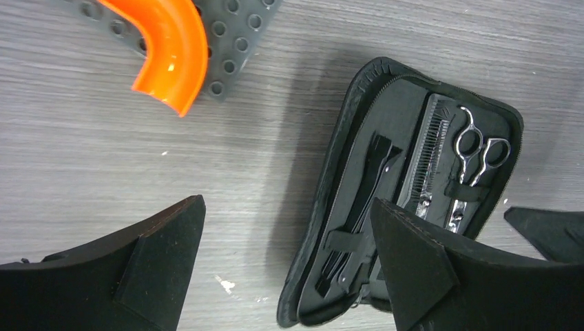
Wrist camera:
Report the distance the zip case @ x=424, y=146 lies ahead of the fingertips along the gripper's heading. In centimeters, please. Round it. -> 8 centimeters.
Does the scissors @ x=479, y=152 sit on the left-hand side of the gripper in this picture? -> No.
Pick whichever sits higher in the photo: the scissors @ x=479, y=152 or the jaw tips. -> The scissors @ x=479, y=152.
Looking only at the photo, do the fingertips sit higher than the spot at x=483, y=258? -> Yes.
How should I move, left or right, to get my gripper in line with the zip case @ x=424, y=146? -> Right.
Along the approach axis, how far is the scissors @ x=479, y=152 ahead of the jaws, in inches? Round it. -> 4 inches.
